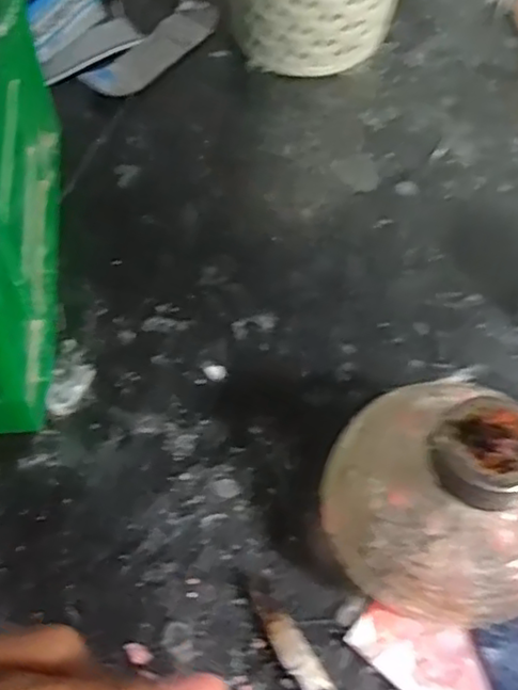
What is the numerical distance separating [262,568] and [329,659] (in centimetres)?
3.6

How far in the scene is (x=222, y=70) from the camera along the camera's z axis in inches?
14.67

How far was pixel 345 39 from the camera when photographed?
1.154ft

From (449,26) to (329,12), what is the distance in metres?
0.089

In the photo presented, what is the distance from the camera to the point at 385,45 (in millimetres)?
380

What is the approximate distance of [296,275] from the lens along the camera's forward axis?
1.024 ft

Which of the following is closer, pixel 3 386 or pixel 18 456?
pixel 3 386

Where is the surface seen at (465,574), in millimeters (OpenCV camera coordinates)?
(59, 67, 212)

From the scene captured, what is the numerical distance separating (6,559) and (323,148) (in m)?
0.240

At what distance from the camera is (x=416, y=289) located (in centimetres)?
31.2

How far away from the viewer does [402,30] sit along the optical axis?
1.268ft

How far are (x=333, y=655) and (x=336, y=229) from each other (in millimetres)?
180

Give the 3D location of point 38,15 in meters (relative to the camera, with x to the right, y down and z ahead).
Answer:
(-0.111, -0.166, 0.332)

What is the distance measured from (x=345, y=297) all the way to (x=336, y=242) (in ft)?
0.097

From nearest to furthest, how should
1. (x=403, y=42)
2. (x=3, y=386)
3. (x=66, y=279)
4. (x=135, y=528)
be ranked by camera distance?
(x=3, y=386) < (x=135, y=528) < (x=66, y=279) < (x=403, y=42)

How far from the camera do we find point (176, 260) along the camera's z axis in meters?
0.311

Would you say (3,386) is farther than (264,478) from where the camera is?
No

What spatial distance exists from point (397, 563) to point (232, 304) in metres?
0.131

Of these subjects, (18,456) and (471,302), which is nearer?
(18,456)

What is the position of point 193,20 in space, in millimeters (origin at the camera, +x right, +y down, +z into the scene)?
(-38, -181, 380)

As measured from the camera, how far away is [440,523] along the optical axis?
21.3 centimetres

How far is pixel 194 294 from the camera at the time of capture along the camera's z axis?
304mm

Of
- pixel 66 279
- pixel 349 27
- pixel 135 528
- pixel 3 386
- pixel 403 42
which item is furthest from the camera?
pixel 403 42
